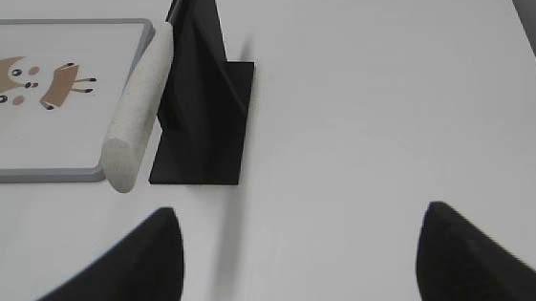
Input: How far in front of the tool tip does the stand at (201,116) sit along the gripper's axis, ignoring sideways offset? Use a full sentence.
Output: The remaining forward travel before the fingers are even with the stand at (201,116) is 270 mm.
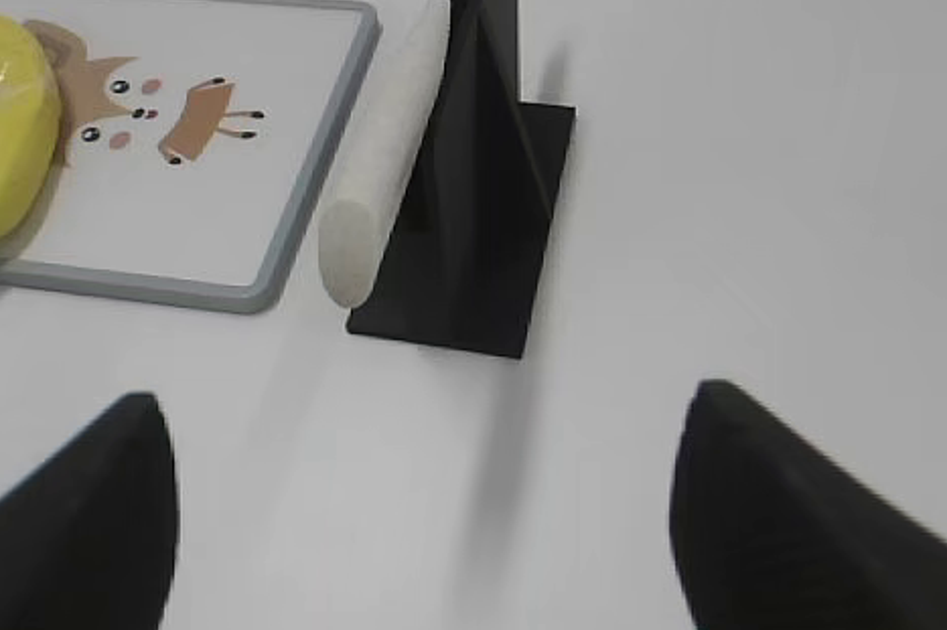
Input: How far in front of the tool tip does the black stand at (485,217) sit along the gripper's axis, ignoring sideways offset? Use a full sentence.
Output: The remaining forward travel before the fingers are even with the black stand at (485,217) is 310 mm.
